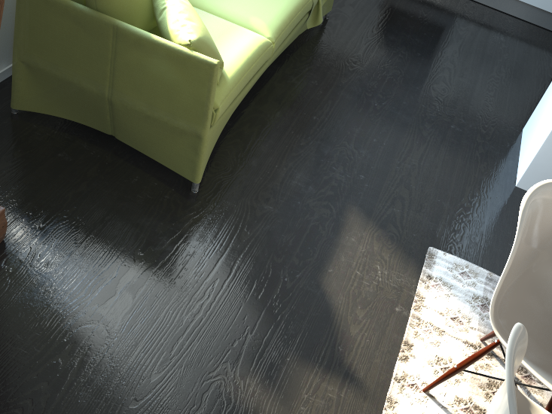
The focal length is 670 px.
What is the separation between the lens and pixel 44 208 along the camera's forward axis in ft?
8.25

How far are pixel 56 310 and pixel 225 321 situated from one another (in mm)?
567

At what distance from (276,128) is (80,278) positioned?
52.8 inches

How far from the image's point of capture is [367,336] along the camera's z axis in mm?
2451

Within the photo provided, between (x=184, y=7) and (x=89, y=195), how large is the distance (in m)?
0.82

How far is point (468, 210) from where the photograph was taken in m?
3.17

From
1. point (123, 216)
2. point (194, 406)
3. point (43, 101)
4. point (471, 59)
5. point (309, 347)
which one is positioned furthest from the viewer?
point (471, 59)

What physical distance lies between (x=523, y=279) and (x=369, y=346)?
0.58m

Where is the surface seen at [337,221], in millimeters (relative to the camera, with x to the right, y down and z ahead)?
(266, 63, 2878)

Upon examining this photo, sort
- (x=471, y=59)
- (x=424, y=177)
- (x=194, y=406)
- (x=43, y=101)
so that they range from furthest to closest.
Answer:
(x=471, y=59)
(x=424, y=177)
(x=43, y=101)
(x=194, y=406)

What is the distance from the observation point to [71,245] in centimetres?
242

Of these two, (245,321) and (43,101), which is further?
(43,101)

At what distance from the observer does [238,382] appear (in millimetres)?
2172

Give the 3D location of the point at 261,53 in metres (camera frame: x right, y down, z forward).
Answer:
(-0.06, -0.69, 2.96)

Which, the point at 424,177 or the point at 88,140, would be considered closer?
the point at 88,140

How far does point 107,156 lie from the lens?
9.25ft

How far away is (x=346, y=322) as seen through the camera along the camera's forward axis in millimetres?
2473

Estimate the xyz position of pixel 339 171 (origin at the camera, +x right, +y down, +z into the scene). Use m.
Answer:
(0.30, -0.17, 3.14)

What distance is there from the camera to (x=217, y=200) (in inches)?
110

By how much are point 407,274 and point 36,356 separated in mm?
1457

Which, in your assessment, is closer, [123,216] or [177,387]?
[177,387]

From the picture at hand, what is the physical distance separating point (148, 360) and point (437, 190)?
5.61 feet

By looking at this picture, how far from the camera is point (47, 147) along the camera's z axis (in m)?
2.77
